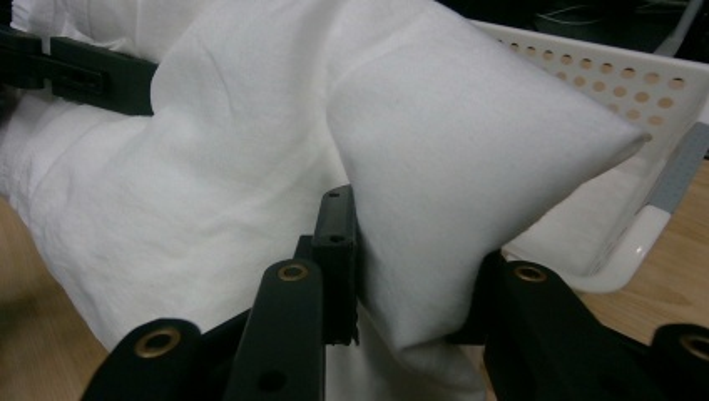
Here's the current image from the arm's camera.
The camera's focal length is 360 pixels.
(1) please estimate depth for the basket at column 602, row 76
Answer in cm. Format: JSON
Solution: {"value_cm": 28.1}
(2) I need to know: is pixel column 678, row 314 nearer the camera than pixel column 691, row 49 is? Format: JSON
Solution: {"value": true}
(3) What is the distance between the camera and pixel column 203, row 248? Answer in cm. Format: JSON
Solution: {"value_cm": 12.3}
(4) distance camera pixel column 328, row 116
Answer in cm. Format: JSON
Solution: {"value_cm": 11.6}
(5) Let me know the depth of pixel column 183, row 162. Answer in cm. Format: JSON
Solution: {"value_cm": 13.7}
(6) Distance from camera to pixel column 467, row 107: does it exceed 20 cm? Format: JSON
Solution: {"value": false}
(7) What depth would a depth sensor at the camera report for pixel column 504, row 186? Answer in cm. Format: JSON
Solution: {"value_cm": 7.6}
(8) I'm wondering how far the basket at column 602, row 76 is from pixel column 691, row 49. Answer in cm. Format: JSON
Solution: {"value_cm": 160.2}
